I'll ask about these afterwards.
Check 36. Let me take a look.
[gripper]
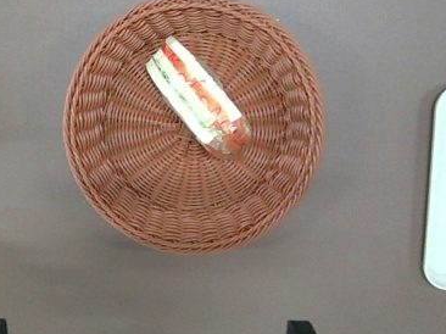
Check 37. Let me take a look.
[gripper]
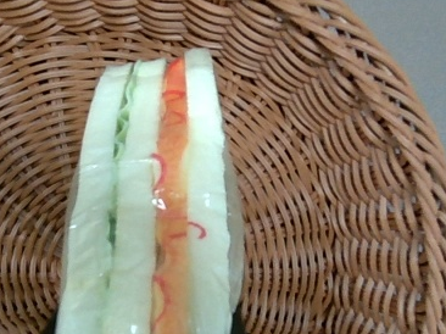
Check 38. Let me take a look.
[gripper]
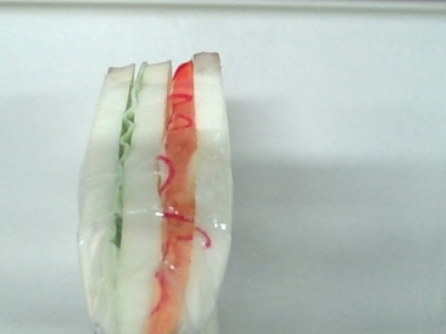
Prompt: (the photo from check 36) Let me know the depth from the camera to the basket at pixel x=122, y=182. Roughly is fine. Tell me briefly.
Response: Estimated at 576mm.

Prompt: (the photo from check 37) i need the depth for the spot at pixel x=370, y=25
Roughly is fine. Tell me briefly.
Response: Around 240mm.

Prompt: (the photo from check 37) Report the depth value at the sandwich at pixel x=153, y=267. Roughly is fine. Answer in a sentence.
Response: It's about 129mm away.

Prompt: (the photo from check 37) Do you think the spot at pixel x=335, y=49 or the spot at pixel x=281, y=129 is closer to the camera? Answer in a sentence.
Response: That's the spot at pixel x=335, y=49.

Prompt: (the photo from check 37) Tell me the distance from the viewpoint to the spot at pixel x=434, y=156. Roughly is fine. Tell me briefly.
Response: 187mm from the camera.

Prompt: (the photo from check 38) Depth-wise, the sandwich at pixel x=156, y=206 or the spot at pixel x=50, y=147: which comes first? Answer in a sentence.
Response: The nearer one is the sandwich at pixel x=156, y=206.

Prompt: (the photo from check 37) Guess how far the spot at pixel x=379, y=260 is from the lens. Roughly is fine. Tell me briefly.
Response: Roughly 214mm from the viewpoint.

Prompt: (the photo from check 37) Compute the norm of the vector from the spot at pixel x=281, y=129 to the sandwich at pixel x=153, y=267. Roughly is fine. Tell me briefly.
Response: 117mm

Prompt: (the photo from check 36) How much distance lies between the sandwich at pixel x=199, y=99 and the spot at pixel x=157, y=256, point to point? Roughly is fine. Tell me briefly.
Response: 241mm

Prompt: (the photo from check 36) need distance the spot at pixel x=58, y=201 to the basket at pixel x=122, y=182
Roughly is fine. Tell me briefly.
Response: Best guess: 93mm.

